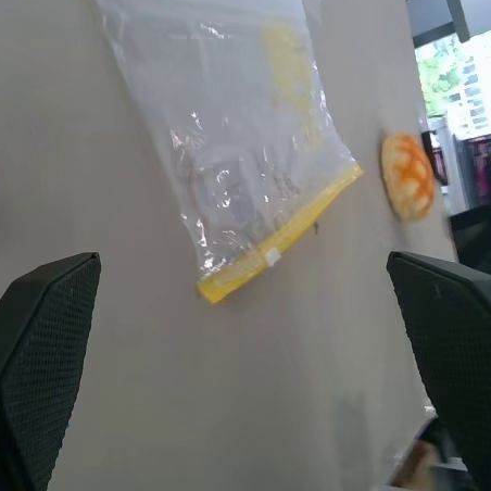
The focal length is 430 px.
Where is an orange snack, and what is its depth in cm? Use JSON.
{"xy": [407, 175], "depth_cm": 40.0}
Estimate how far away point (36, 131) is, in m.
0.126
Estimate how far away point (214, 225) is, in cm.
18.2
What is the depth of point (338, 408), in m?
0.245
